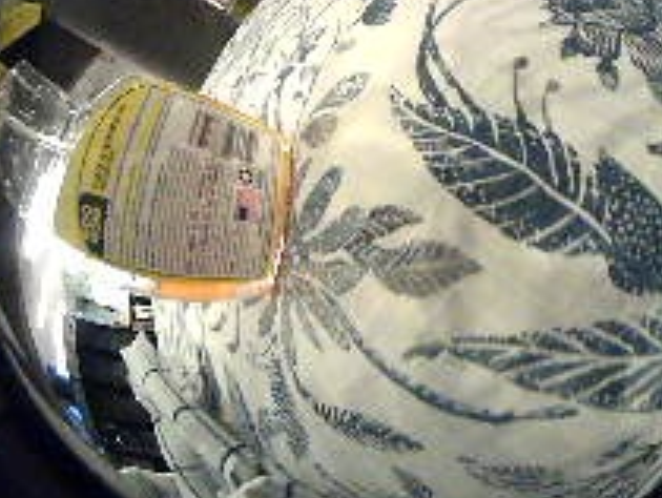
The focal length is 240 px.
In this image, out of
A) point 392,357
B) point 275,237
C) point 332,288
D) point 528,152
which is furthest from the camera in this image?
point 275,237

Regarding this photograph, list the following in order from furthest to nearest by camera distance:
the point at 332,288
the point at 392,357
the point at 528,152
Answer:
1. the point at 332,288
2. the point at 392,357
3. the point at 528,152

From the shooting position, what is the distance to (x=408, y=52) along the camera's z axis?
0.07m

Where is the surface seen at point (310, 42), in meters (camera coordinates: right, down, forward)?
(-0.025, -0.147, 0.133)

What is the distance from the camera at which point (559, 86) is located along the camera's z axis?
34 millimetres

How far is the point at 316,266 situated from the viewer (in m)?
0.10

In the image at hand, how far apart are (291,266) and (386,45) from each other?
115mm

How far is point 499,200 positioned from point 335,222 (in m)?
0.06

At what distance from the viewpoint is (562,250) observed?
0.04 metres

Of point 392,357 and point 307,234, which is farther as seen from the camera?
point 307,234

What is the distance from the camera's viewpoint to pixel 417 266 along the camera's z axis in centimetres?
7.1

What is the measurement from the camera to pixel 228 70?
325 millimetres

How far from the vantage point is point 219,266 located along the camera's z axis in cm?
10.3

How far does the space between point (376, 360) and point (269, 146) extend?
105 mm

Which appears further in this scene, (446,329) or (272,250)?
(272,250)

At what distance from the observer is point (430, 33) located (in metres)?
0.06

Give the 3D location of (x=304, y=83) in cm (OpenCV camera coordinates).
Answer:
(-2.3, -10.2, 12.8)

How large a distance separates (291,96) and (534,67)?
0.14m

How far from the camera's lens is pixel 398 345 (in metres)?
0.08

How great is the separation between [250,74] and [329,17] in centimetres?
13.5

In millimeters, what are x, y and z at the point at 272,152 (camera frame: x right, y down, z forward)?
(-31, -46, 115)
